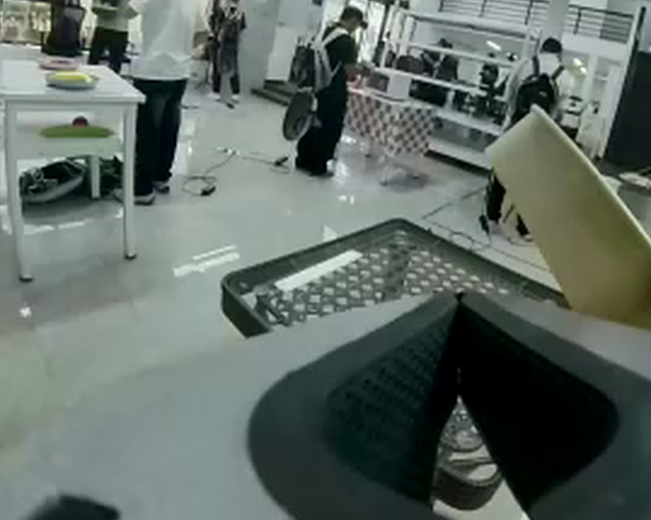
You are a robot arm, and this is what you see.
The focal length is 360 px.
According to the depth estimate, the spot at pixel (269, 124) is 14.9 feet from the camera.
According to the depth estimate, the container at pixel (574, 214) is 0.5 feet from the camera.
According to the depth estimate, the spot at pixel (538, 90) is 6.3 feet from the camera.
